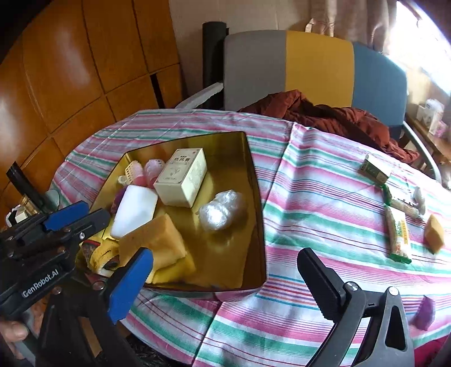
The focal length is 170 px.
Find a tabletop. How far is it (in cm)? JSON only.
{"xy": [324, 198], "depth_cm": 25.4}
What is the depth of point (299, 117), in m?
0.489
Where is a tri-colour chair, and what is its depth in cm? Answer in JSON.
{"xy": [316, 73], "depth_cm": 63.3}
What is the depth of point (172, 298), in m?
0.182
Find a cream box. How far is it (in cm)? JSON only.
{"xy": [182, 176], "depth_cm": 25.1}
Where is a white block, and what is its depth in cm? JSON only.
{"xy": [135, 210], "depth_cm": 24.5}
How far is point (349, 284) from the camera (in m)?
0.063
